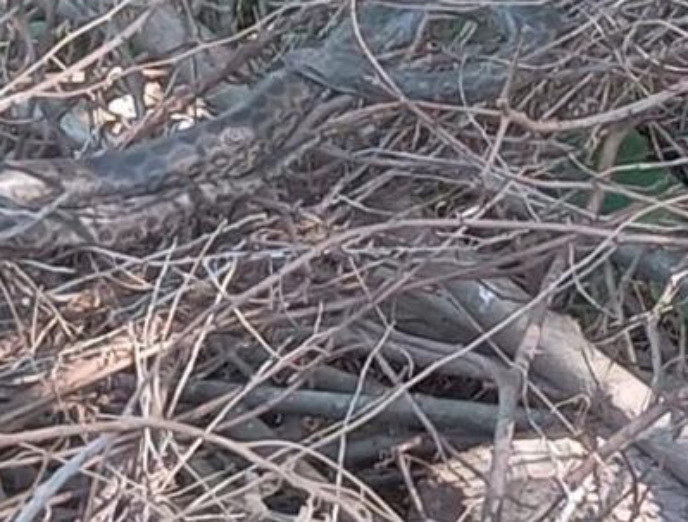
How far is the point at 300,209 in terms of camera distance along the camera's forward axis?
2506 mm

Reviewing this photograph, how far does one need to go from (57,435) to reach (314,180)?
0.82 m

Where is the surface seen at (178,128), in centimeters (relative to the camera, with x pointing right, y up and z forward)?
(-26, 21, 269)

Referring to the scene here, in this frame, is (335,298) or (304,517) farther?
(335,298)

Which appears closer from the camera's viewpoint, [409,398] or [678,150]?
[409,398]

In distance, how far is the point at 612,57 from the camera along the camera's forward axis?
99.5 inches

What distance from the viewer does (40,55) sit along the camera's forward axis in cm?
270

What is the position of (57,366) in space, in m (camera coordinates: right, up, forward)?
(-0.38, -0.14, 2.25)

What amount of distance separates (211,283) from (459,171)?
16.6 inches

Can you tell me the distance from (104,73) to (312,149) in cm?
37

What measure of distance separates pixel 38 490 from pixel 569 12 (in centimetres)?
111

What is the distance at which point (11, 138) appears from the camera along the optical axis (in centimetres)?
281

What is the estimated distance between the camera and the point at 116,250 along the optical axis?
2435 millimetres

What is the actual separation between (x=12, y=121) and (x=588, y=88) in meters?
0.93

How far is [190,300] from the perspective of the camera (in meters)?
2.33

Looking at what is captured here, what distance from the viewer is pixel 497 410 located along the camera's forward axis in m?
2.39

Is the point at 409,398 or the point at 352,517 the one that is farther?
the point at 409,398

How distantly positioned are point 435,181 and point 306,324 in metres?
0.33

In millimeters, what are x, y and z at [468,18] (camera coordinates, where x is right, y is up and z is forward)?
(199, 389, 2732)

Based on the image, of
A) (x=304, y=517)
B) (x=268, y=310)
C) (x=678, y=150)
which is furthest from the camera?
(x=678, y=150)

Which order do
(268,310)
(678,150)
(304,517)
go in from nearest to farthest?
(304,517) → (268,310) → (678,150)

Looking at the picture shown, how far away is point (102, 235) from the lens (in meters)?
2.38

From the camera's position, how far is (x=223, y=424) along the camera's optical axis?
221 centimetres
